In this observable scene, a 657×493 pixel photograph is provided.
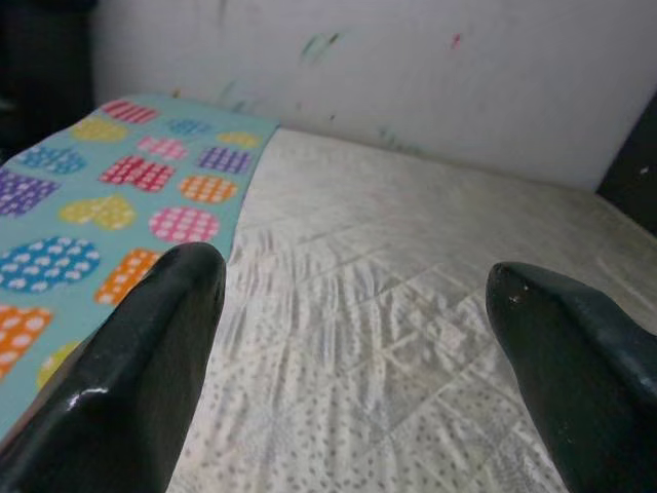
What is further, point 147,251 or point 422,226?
point 422,226

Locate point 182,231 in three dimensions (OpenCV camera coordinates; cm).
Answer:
(-28.5, -2.6, 78.2)

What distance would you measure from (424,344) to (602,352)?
0.622 m

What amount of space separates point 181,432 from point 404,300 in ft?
2.273

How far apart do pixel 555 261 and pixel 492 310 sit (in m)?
1.052

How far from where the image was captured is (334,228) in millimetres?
920

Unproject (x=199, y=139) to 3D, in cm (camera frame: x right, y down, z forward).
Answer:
(-37.2, -29.4, 115.5)

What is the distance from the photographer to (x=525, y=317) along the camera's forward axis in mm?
86

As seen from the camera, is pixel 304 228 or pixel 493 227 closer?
pixel 304 228

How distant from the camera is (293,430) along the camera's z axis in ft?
1.601

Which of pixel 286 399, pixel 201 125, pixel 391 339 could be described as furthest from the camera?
pixel 201 125

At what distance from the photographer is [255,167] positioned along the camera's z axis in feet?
3.588

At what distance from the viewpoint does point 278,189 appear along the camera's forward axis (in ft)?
3.344

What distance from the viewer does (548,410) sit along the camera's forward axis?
0.255ft

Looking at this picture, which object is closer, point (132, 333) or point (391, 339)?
point (132, 333)

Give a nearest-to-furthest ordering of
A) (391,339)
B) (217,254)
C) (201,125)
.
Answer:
(217,254) → (391,339) → (201,125)

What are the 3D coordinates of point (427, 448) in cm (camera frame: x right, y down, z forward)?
(11.3, 24.6, 50.6)

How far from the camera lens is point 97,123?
1.064 m

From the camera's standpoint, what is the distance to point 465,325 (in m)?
0.730

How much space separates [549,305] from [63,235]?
0.796m

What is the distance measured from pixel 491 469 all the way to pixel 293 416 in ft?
0.805

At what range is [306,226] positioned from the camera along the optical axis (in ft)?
2.943

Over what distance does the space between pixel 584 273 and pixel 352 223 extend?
0.574 m
